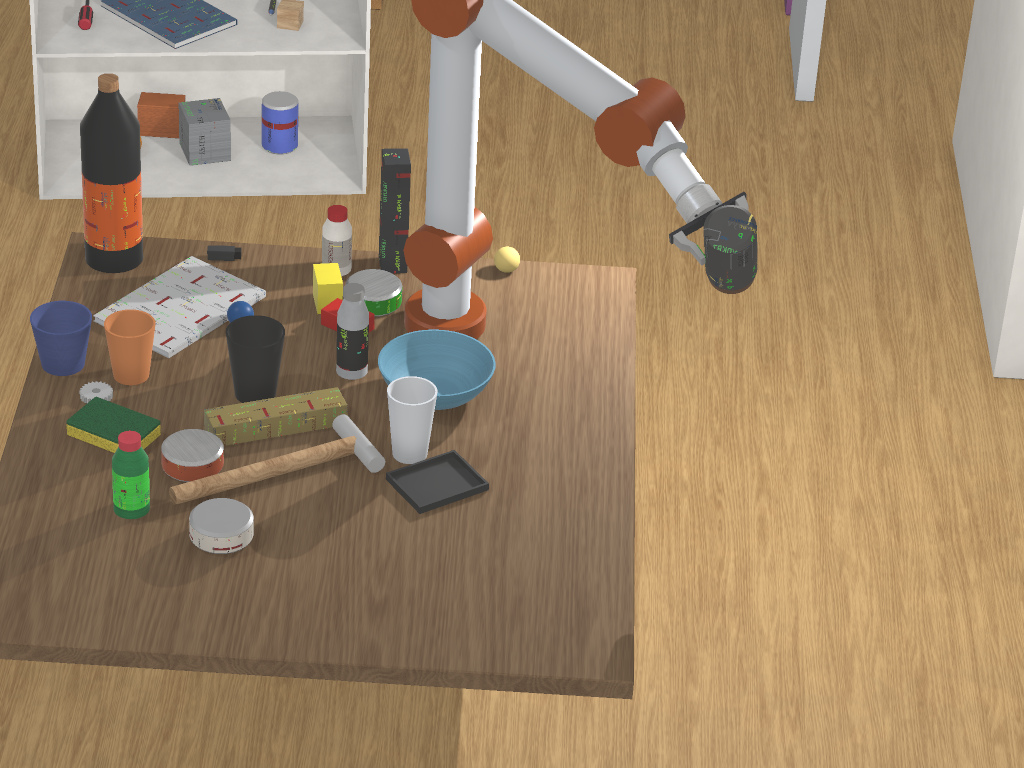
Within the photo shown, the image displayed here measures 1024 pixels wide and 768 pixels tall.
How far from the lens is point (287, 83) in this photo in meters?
5.95

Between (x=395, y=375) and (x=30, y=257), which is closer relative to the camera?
(x=395, y=375)

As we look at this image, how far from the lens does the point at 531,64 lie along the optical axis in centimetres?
397.7

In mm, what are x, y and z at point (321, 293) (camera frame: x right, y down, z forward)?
(-283, -134, 4274)

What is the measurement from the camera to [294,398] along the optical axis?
4052mm

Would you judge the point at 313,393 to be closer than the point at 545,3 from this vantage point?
Yes

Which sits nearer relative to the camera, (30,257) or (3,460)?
(3,460)

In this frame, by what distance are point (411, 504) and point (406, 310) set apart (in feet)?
1.42

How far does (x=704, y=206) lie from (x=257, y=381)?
678mm

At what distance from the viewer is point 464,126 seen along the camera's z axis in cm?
405.7

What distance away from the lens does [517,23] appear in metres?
3.96

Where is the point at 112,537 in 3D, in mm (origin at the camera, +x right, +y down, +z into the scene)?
(-531, 204, 3830)

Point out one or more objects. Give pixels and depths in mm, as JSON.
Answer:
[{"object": "box", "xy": [275, 416], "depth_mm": 4014}, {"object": "can", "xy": [192, 455], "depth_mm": 3930}]

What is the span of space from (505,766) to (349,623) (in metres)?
0.78

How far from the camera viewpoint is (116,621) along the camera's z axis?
3.69 m

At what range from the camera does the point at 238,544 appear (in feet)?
12.49

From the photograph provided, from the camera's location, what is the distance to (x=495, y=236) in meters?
5.66

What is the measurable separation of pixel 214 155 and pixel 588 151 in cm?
77.2
